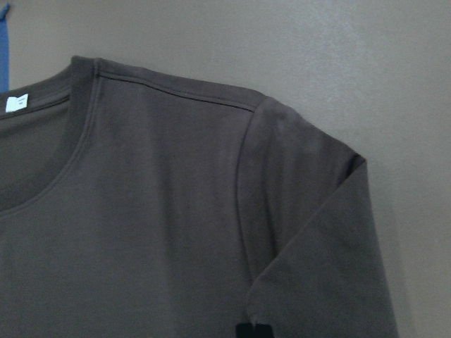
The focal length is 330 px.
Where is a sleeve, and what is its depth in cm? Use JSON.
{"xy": [318, 285], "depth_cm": 18.4}
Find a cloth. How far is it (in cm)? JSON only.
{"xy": [176, 207], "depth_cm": 22.3}
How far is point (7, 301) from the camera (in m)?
0.23
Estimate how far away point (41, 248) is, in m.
0.24
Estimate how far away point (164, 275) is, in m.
0.21
